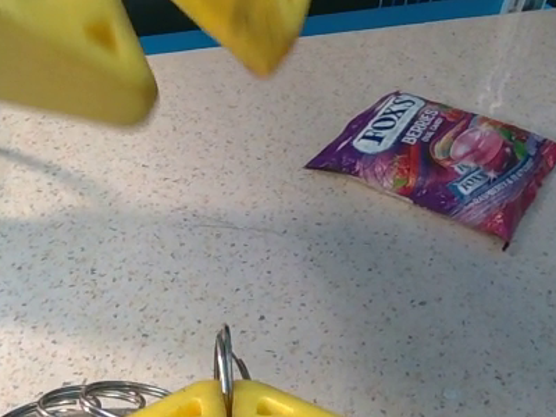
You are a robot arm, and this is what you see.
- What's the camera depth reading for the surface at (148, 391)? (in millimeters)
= 303
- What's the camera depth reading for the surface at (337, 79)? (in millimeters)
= 577
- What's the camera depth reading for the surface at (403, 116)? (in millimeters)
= 474
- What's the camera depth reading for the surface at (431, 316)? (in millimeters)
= 356
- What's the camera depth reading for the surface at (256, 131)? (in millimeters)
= 502
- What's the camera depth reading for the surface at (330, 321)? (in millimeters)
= 349
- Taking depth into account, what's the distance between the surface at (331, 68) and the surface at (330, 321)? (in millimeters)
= 332
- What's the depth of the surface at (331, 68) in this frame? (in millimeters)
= 595
